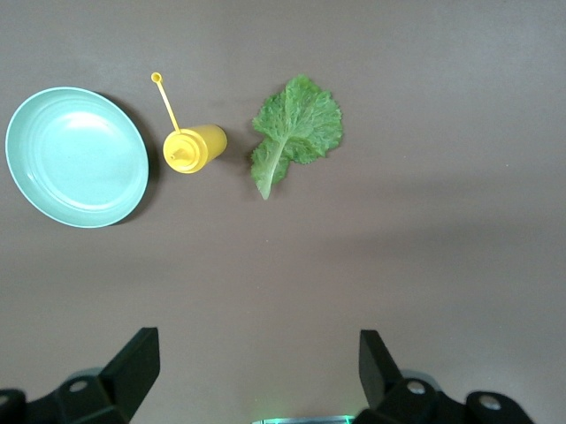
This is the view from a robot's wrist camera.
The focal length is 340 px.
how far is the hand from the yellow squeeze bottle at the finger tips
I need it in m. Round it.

0.24 metres

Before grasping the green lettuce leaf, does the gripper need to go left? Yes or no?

No

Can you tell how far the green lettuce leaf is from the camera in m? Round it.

0.47 metres

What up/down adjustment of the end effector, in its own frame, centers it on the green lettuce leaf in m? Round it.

Up 0.14 metres

